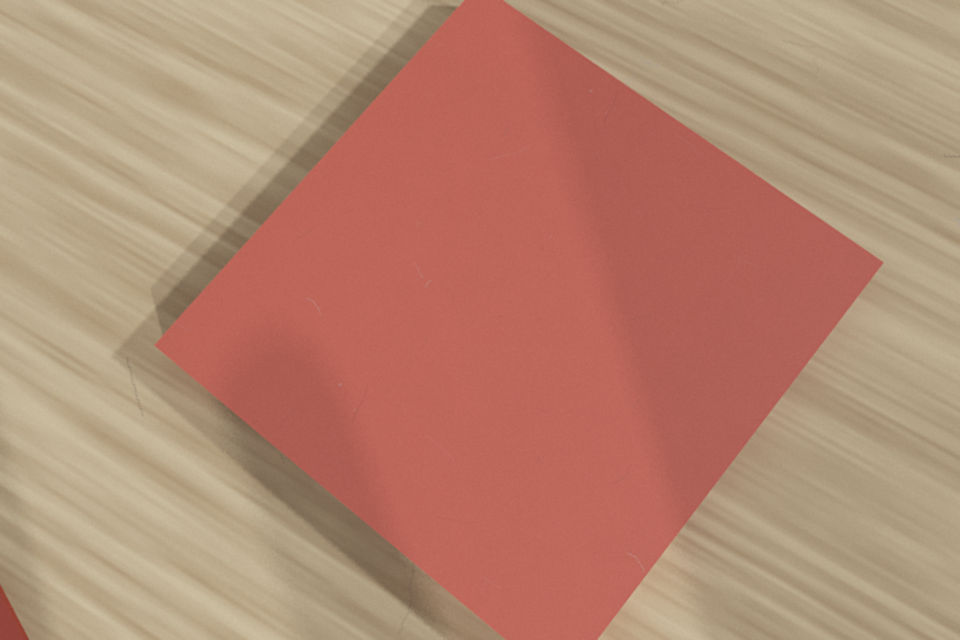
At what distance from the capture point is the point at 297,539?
0.766 ft

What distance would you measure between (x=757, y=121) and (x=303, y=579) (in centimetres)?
13.4

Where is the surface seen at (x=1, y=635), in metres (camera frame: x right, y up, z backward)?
(-0.093, -0.061, -0.229)

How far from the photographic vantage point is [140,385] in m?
0.24

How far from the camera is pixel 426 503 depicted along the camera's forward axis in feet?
0.74

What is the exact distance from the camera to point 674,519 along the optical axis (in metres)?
0.22

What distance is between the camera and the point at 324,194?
0.799 feet

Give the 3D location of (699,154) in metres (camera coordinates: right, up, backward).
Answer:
(0.045, 0.034, -0.242)

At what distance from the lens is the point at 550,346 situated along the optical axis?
9.14 inches

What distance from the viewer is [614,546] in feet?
0.72

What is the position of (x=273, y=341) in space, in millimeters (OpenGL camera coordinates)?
(-41, -4, -235)

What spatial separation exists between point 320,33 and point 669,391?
11.3 cm

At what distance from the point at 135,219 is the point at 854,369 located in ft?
0.50

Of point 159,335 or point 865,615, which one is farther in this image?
point 159,335

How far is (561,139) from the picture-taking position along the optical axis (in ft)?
0.80

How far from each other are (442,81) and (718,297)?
73mm

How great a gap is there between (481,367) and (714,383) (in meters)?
0.04

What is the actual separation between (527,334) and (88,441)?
92 millimetres

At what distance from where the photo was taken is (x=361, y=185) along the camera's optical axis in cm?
24.4
